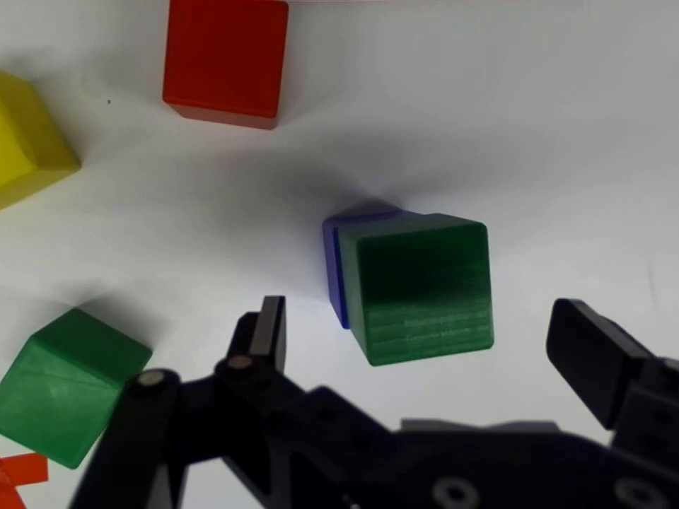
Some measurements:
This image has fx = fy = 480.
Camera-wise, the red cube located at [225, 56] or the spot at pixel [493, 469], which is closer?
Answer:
Pretty sure it's the spot at pixel [493, 469].
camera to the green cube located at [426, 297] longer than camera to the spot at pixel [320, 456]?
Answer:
Yep.
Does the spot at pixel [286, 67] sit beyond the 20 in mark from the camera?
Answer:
Nope.
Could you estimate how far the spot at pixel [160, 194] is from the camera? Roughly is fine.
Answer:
26 cm.
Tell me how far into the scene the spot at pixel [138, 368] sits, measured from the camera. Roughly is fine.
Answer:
Roughly 24 cm.
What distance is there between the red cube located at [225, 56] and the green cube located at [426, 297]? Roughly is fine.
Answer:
approx 13 cm
